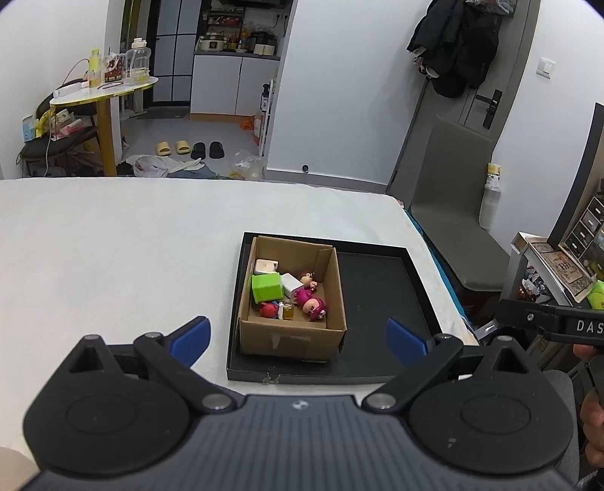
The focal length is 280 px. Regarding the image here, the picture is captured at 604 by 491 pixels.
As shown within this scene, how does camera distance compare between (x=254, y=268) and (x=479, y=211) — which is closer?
(x=254, y=268)

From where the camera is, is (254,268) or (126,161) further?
(126,161)

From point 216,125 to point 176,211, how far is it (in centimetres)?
209.3

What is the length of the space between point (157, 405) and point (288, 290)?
455 mm

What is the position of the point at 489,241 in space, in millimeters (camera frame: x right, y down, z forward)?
(768, -45, 958)

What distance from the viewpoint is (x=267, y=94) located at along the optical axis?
1.696m

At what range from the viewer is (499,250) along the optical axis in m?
0.920

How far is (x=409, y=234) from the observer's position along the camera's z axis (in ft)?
2.565

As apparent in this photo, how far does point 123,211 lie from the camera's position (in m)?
0.630

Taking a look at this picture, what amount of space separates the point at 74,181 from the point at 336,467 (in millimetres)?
1047

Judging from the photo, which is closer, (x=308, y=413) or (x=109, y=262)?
(x=308, y=413)

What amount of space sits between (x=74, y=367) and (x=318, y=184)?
6.183 feet

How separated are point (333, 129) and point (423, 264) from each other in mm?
1235

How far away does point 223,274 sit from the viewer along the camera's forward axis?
21.34 inches

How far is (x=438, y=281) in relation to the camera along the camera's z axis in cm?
64.6

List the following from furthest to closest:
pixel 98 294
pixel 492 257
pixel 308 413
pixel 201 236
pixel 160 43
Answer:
pixel 160 43 > pixel 492 257 > pixel 201 236 > pixel 98 294 > pixel 308 413

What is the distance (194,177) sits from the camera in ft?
5.290

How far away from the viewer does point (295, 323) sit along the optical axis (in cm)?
46.1

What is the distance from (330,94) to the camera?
4.811ft

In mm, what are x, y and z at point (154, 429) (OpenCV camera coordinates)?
(-31, 37, 45)

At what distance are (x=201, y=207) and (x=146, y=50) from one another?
0.825 m

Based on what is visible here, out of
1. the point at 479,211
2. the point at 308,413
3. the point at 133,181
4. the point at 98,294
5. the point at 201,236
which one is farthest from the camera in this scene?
the point at 479,211

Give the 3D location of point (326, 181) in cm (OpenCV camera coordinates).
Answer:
(18.2, -47.6, 186.2)
